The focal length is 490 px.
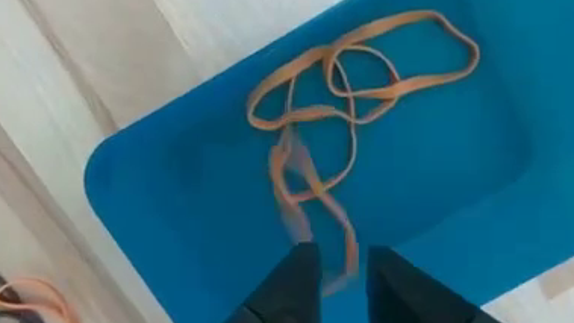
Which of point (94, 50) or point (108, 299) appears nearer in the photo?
point (94, 50)

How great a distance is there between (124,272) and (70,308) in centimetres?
3.5

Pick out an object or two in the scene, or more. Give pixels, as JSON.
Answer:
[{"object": "orange rubber band", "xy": [314, 206]}]

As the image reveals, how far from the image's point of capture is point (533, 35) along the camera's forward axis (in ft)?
0.659

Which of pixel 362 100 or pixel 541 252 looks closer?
pixel 541 252

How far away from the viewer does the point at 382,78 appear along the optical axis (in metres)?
0.232

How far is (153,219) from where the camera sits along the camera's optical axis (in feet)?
0.702

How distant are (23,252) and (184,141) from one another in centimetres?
10.0

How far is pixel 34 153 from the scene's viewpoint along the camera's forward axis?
0.239m

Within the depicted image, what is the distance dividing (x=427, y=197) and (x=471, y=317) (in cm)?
17.9

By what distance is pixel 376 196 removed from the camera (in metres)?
0.244

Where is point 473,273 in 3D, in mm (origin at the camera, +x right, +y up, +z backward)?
(80, -48, -206)

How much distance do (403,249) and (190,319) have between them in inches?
4.44

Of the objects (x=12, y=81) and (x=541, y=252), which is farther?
(x=12, y=81)

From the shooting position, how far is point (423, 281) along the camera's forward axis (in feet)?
0.276

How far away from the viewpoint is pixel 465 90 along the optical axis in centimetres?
23.5

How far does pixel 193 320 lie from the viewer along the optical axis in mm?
194

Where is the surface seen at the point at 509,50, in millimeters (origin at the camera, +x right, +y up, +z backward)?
(102, 51, -223)
